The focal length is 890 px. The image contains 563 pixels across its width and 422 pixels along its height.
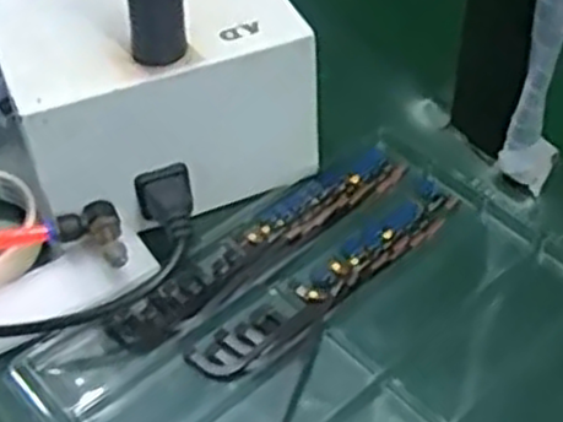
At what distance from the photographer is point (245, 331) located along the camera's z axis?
46.1 centimetres

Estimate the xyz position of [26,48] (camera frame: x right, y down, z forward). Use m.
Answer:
(-0.135, -0.086, 0.479)

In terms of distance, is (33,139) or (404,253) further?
(404,253)

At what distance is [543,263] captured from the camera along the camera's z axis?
485 mm

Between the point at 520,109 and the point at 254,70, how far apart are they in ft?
0.495

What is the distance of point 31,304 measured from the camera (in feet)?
1.581

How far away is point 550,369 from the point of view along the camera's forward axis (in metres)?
0.437

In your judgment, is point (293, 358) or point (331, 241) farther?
point (331, 241)

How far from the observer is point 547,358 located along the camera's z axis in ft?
1.447

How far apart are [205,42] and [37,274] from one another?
15.4 centimetres

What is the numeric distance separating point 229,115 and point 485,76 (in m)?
0.149

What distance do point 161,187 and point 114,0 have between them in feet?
0.344

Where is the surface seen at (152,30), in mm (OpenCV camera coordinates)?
(-64, -90, 449)

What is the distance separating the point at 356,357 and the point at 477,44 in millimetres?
194

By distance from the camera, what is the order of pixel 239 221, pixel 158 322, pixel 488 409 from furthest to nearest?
1. pixel 239 221
2. pixel 158 322
3. pixel 488 409

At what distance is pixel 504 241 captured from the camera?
19.43 inches

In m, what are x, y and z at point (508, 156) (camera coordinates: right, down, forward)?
(0.132, -0.032, 0.514)

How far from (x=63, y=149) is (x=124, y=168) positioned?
0.036 metres

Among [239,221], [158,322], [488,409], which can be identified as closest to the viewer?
[488,409]

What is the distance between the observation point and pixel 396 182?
53.5 cm

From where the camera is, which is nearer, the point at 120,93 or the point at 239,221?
the point at 120,93

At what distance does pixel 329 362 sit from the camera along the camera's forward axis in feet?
1.446

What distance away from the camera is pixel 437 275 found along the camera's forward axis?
0.481m
